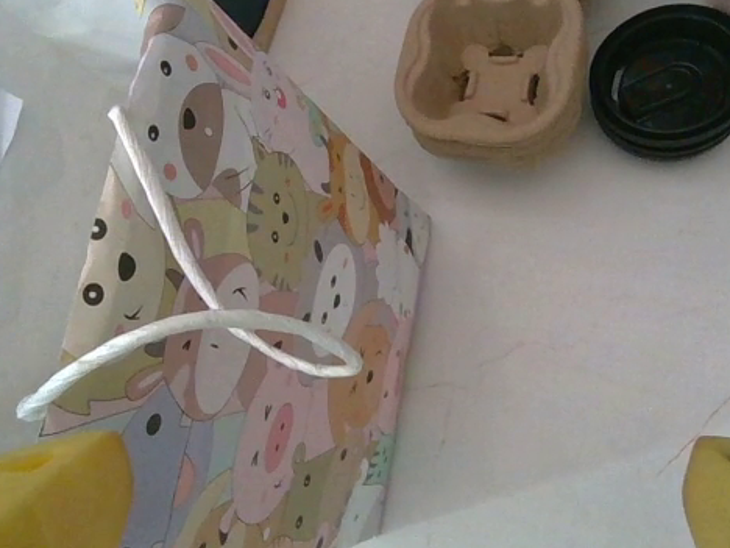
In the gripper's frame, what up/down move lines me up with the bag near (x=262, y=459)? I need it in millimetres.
Move the gripper 104mm down.

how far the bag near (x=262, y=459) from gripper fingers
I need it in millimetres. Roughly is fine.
155mm, roughly.

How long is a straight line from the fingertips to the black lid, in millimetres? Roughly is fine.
Approximately 345mm.

